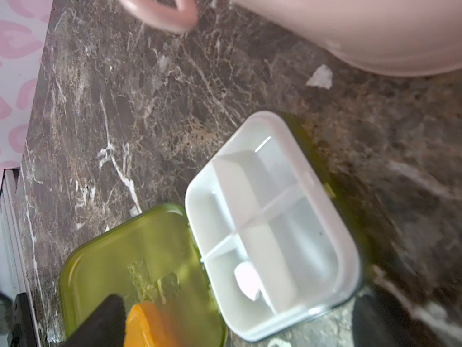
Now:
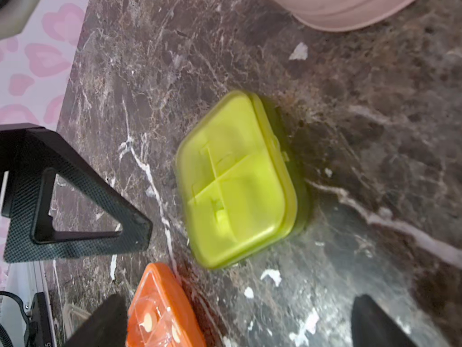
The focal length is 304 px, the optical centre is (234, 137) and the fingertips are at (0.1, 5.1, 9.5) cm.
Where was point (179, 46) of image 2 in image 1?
[165, 45]
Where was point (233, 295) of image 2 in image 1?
out of view
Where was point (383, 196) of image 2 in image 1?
[436, 289]
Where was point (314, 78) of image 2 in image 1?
[340, 115]
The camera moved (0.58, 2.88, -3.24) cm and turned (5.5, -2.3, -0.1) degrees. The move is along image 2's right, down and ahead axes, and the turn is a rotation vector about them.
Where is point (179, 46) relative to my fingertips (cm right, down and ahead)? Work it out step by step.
Match in image 1: (165, 45)
Lens distortion: small
Corrected for the turn = (165, 45) rotated by (-5.5, 2.3, 0.1) degrees = (179, 77)
Shift in y = 77 - 46 = 31 px
Pixels from centre = 77 - 137 = -60 px
Depth = (focal length × move down - pixels from centre × move ahead) / shift = (304 × 2.88 - (-60) × (-3.24)) / 31 = (875.52 - 194.4) / 31 = 681.12 / 31 = 22.0 cm
Right of the camera ≈ -4.0 cm
Down from the camera ≈ -6.1 cm
From the fingertips = (right, down, depth) - fingertips = (-4.0, -6.1, 22.0) - (0.1, 5.1, 9.5) = (-4.1, -11.2, 12.5) cm
Would closing now pinch that exact spot? no
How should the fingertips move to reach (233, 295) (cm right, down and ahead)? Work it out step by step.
Match in image 1: out of view, so can't triangulate
Depth by eye ≈ 16.3 cm
Right of the camera ≈ -0.1 cm
Down from the camera ≈ 7.9 cm
From the fingertips = (right, down, depth) - fingertips = (-0.1, 7.9, 16.3) - (0.1, 5.1, 9.5) = (-0.2, 2.8, 6.8) cm
Would closing now pinch that exact spot? no
